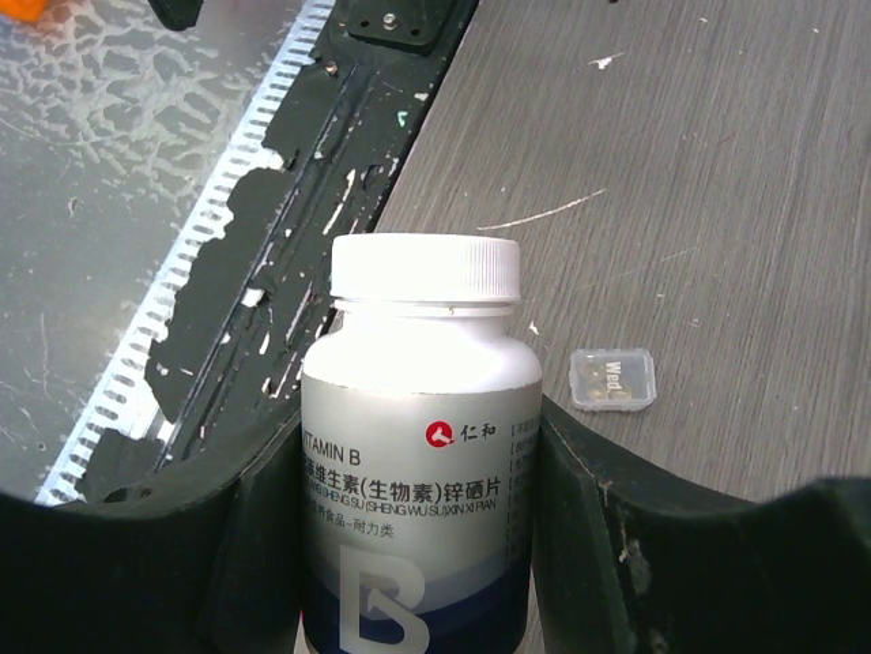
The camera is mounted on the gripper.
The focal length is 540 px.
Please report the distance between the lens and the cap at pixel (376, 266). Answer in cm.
It's roughly 9.6 centimetres from the lens.

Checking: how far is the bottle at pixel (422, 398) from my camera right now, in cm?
Estimated at 9.0 centimetres.

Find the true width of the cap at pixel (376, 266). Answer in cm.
I'd put it at 1.2 centimetres.

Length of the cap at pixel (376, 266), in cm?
That's around 3.6 centimetres.

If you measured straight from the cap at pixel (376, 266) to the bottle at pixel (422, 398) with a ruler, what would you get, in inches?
I get 1.0 inches.

